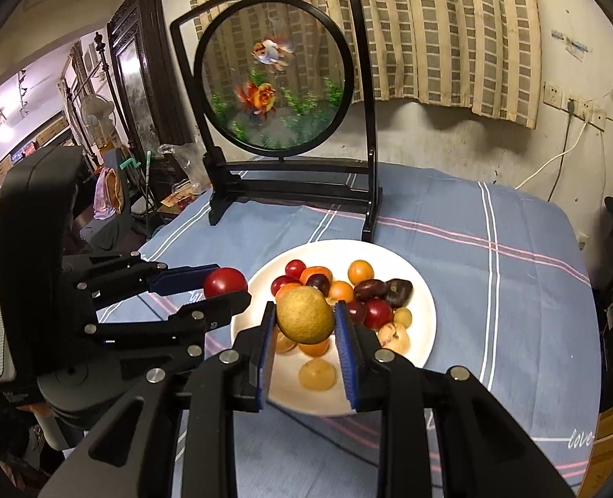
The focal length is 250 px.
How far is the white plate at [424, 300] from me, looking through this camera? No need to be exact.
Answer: 28 centimeters
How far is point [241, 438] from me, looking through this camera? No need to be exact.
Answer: 22 centimeters
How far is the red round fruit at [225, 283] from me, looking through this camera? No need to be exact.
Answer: 17 centimeters
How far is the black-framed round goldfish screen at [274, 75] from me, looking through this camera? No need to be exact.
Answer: 33 centimeters
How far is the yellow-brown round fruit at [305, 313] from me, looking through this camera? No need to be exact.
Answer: 10 centimeters
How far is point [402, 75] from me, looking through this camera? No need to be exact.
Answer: 70 centimeters
